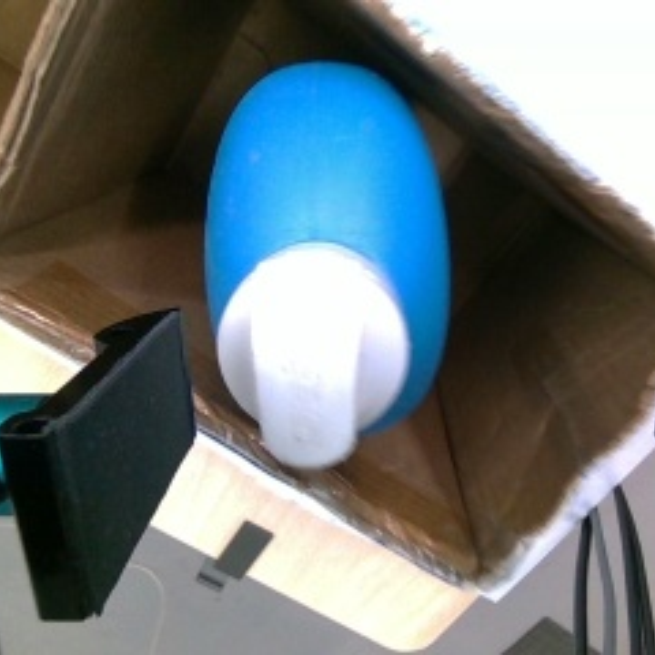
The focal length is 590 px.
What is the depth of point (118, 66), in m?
0.147
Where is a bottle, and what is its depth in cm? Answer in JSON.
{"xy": [331, 216], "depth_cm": 10.9}
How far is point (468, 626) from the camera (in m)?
1.231
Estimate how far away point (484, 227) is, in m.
0.282
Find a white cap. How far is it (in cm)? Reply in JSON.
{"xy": [309, 361], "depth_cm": 9.5}
